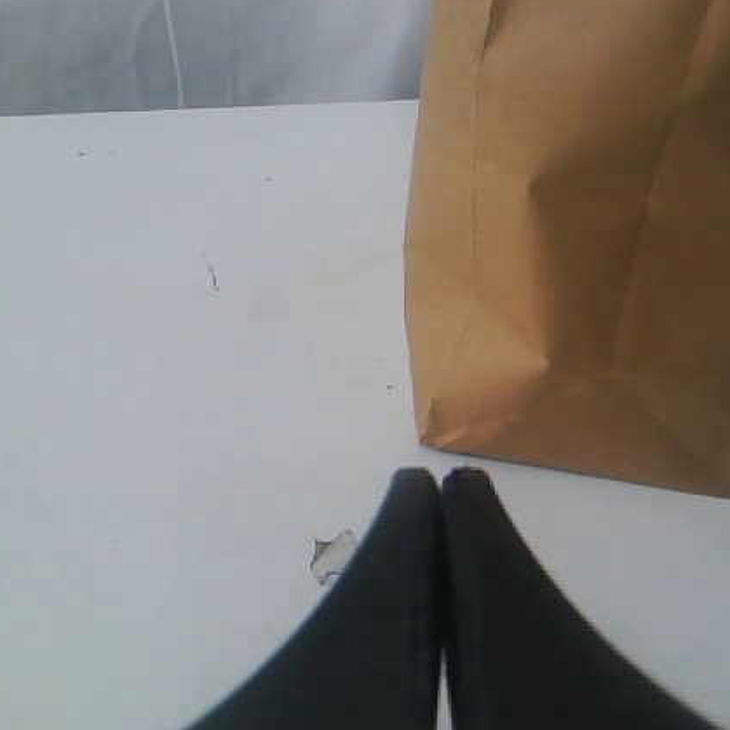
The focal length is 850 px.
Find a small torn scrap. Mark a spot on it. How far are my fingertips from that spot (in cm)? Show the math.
Where the fingertips would meet: pixel (437, 530), depth ≈ 12.0 cm
Small torn scrap: pixel (333, 554), depth ≈ 33.0 cm
Ahead = object depth - fingertip depth = 33.0 - 12.0 = 21.0 cm
Right of the fingertips ≈ -3.7 cm
Down from the fingertips ≈ 6.5 cm
Straight-line distance = √(ahead² + right² + down²) = √(21.0² + (-3.7)² + 6.5²) = 22.3 cm
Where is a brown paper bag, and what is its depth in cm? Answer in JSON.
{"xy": [659, 101], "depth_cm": 27.2}
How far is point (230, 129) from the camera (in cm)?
67.5
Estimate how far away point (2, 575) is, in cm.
31.1
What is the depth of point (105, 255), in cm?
50.4
